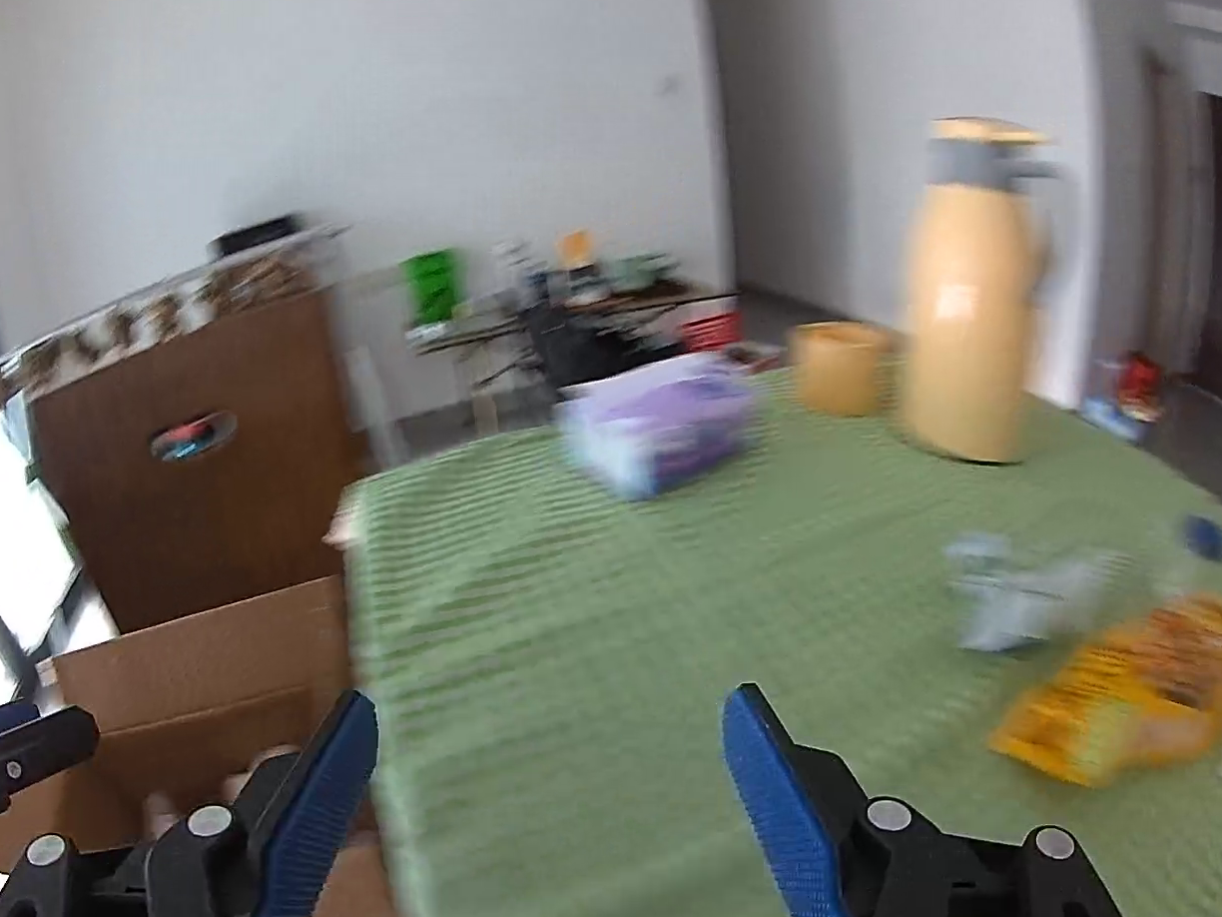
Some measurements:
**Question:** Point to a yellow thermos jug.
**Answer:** (971, 304)

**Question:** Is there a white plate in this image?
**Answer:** no

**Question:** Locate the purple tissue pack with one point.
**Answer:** (662, 434)

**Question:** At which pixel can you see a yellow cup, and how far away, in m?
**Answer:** (842, 369), 0.554 m

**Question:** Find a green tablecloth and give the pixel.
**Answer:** (657, 673)

